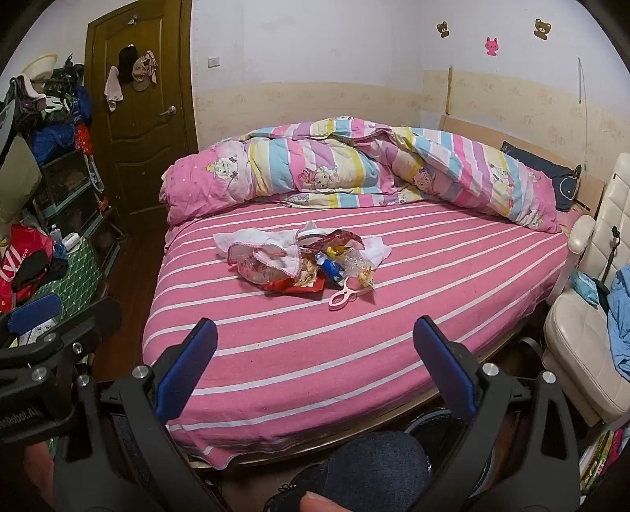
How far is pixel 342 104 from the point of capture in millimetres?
1754

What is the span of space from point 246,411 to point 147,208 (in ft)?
6.323

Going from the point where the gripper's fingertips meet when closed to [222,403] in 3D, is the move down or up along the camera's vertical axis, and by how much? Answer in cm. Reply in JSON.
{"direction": "down", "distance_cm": 20.9}

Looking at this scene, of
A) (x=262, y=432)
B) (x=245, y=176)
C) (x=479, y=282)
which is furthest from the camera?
(x=245, y=176)

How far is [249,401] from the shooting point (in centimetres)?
32.8

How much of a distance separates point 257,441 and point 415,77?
2684mm

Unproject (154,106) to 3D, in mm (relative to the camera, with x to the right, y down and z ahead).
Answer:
(-1158, -1050, 1212)

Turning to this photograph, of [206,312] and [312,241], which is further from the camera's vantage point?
[312,241]

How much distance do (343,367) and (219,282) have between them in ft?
1.067

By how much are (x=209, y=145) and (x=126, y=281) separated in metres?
1.163

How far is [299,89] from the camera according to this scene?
5.188ft

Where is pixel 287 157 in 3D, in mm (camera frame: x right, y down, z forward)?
(-100, -337, 812)

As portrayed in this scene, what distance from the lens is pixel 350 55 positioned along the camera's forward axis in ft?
4.920

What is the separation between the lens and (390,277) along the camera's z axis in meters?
0.530

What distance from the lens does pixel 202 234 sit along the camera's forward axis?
0.687 metres

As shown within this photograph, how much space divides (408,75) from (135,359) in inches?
114.66

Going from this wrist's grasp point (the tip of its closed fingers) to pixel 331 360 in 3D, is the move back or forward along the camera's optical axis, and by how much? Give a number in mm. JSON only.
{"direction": "forward", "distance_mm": 257}

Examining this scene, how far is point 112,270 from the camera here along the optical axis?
1.301 meters

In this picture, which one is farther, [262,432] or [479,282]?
[479,282]

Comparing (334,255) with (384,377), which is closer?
(384,377)

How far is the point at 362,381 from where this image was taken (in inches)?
14.70

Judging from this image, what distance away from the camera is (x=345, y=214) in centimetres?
78.8

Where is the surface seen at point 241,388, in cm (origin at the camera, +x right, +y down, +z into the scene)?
(-12.2, 22.3, 34.0)

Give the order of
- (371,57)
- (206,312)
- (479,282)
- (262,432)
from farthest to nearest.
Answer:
(371,57), (479,282), (206,312), (262,432)

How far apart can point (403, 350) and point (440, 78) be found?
2.352 meters

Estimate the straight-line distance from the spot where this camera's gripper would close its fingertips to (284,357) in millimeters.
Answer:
295

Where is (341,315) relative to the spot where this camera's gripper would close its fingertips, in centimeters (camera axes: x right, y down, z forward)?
(4.8, 8.2, 32.0)
